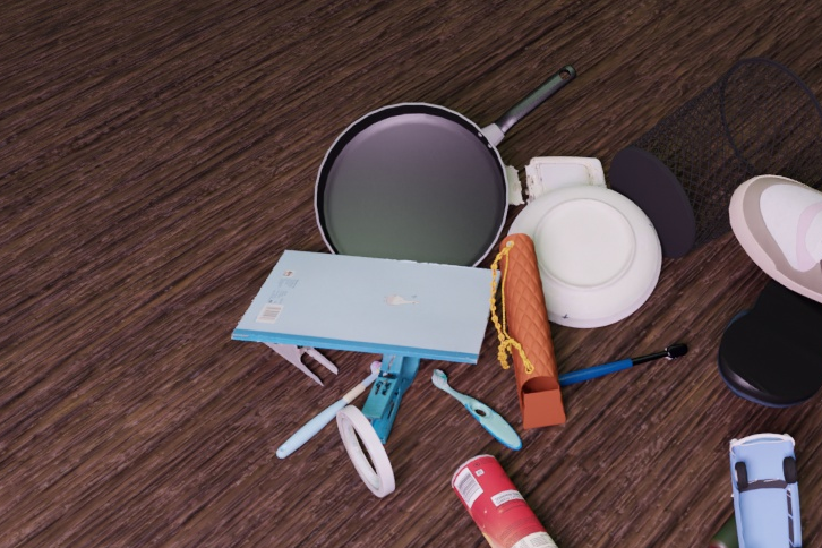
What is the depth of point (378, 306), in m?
1.108
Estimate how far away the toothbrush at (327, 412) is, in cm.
107.7
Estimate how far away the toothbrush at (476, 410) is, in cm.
107.9
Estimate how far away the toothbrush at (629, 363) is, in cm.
112.2
